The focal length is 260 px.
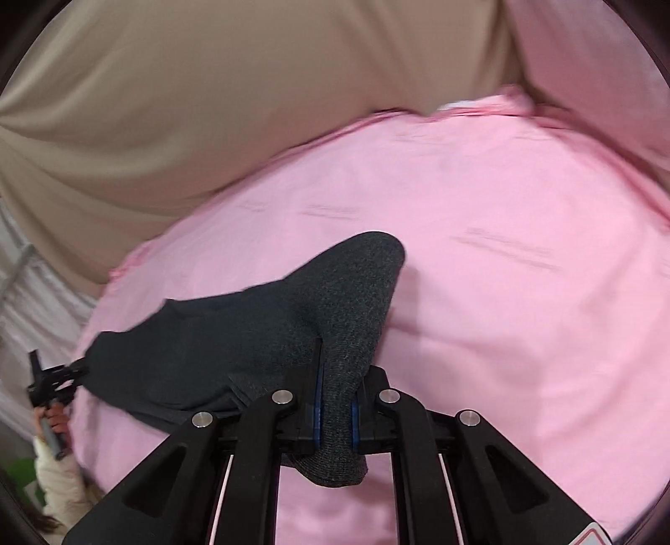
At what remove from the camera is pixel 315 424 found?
70 millimetres

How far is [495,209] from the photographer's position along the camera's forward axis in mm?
229

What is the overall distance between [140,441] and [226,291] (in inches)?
10.23

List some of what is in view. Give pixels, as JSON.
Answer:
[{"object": "pale drape", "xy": [25, 302]}, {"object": "pants", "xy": [251, 343]}]

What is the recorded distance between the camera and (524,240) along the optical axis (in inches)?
7.61

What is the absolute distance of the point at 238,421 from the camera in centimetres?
7.1

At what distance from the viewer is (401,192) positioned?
311 mm

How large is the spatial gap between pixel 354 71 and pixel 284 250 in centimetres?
34.6

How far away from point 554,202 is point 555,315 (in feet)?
0.461

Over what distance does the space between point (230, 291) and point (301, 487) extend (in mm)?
265

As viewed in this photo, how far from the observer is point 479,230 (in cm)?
22.3

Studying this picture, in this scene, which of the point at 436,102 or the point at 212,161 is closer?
the point at 436,102

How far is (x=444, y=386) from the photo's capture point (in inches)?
6.13

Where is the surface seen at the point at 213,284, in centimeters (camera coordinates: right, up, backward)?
(-19.2, -0.4, -37.4)

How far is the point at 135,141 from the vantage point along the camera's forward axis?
35.3cm

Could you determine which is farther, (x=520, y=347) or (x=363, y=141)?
(x=363, y=141)

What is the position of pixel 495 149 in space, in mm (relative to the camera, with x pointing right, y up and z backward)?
(224, 188, -285)

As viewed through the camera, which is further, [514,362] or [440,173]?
[440,173]
